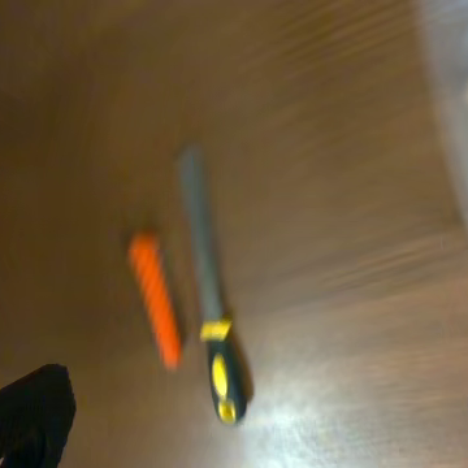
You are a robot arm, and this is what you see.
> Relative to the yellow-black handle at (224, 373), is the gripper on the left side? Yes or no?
no
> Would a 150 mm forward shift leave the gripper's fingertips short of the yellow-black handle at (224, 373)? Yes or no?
yes
